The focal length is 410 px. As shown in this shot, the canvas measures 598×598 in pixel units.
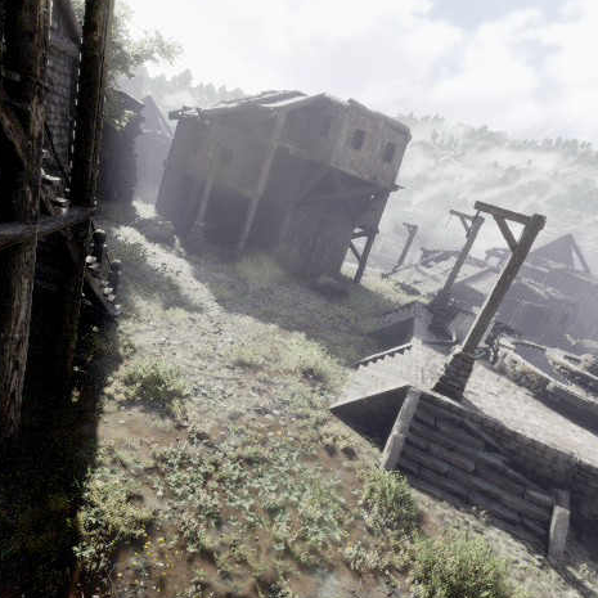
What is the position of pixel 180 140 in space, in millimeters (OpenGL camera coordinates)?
(-7388, 9746, -25621)

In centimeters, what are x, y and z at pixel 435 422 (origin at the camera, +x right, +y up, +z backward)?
(333, -306, -1024)

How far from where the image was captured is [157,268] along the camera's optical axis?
16.5 meters

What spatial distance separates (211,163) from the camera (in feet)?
67.8

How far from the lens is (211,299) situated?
16386 millimetres

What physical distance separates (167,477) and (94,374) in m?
3.48

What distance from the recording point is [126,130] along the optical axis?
26515 millimetres

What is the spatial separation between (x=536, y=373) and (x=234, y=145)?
18.6 m

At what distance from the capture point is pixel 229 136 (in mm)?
23182

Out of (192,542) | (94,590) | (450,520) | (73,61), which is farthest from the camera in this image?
(73,61)

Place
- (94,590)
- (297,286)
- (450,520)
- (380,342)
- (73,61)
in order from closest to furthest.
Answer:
(94,590), (450,520), (73,61), (380,342), (297,286)

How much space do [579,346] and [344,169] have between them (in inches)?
918

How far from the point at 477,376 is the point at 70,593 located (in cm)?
1224

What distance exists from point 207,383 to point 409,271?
26.8m

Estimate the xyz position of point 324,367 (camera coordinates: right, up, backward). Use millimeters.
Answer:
(770, -2140, -12815)

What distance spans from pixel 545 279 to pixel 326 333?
3160cm

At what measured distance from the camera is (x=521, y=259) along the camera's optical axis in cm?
1014

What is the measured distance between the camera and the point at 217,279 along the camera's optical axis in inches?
749

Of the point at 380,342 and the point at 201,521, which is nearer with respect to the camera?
the point at 201,521

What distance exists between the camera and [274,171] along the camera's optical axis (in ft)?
83.4

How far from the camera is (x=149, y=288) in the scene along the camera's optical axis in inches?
582

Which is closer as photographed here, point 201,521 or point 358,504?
point 201,521

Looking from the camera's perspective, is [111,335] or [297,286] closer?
[111,335]
